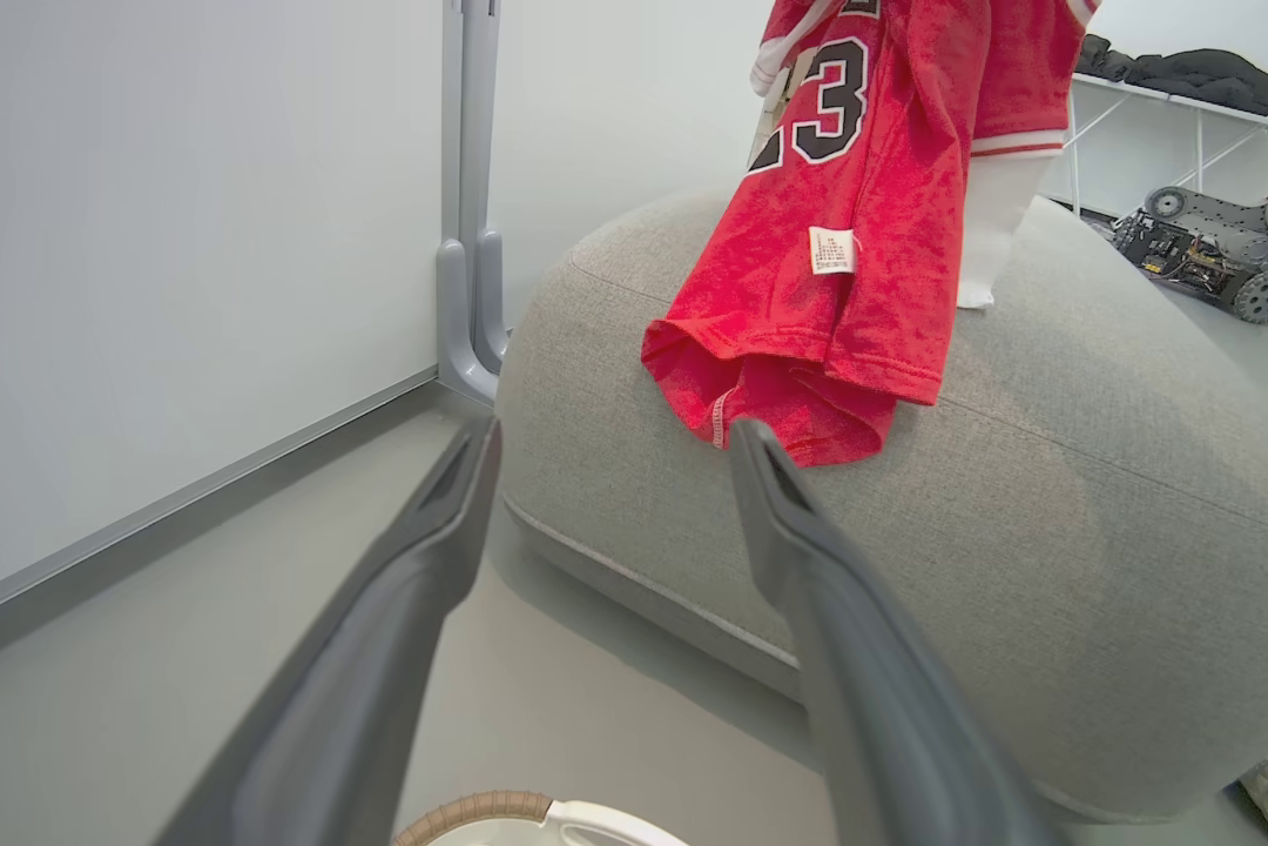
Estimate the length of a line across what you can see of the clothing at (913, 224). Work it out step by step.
True span ≈ 17.9 cm
Opposite edges: (752, 161), (1007, 261)
Apparent span = √((1007 − 752)² + (261 − 161)²) = 274 px
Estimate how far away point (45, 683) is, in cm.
41.0
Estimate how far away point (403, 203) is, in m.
0.592
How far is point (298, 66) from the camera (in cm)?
44.2
